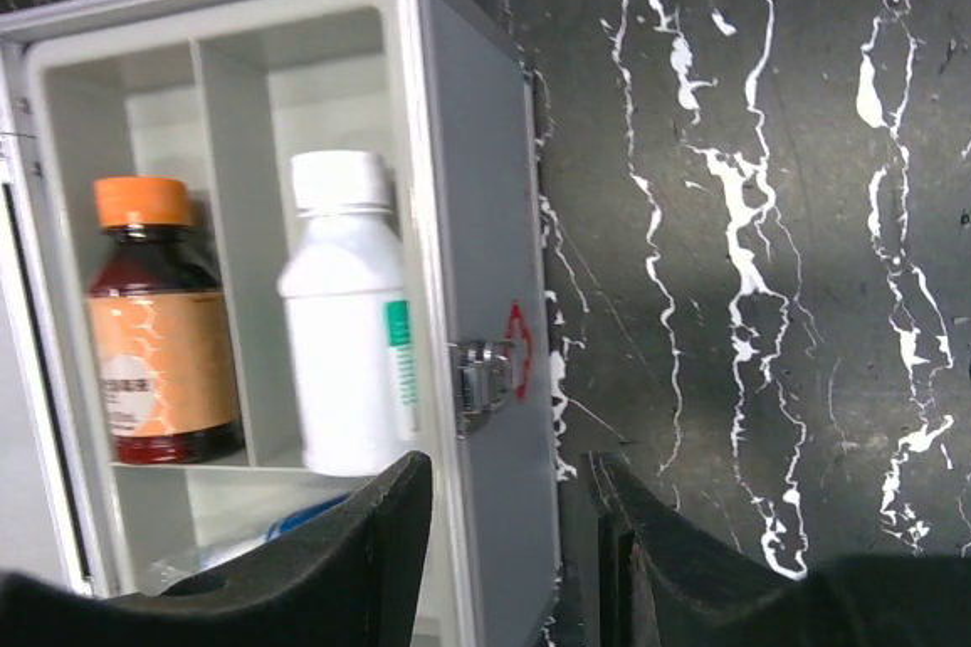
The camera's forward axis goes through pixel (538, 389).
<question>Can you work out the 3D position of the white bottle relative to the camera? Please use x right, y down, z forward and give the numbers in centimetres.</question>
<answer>(-5.8, -3.0, 19.5)</answer>
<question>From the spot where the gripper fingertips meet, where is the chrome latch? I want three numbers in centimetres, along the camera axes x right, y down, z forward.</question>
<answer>(-0.8, -2.1, 5.7)</answer>
